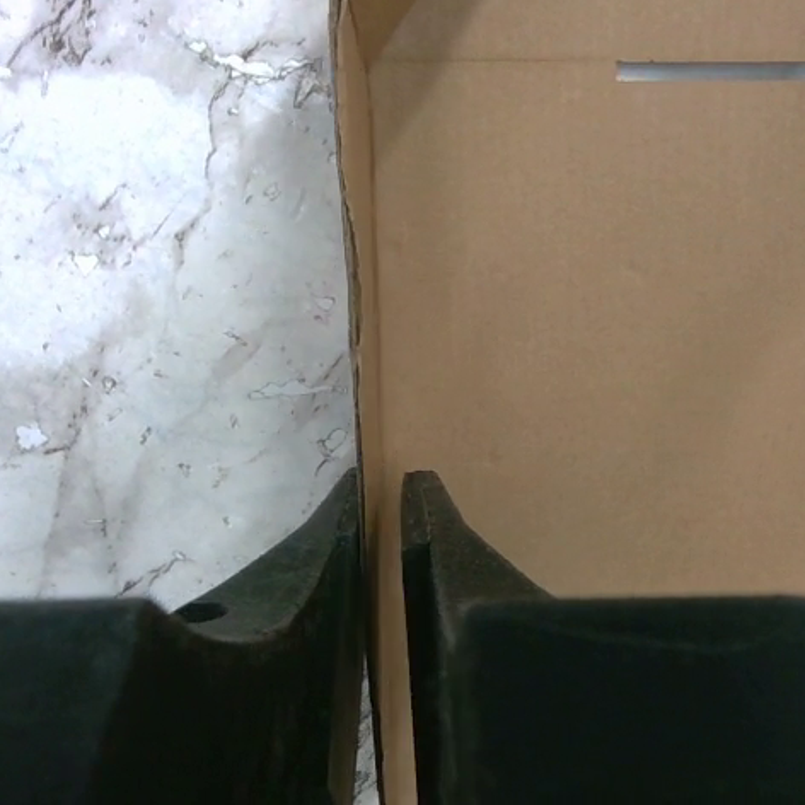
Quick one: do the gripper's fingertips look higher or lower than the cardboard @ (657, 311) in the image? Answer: In the image, the gripper's fingertips appear lower than the cardboard @ (657, 311).
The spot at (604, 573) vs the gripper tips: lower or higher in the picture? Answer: The spot at (604, 573) is lower in the picture.
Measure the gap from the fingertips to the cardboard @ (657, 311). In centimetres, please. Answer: About 7.7 cm straight-line.
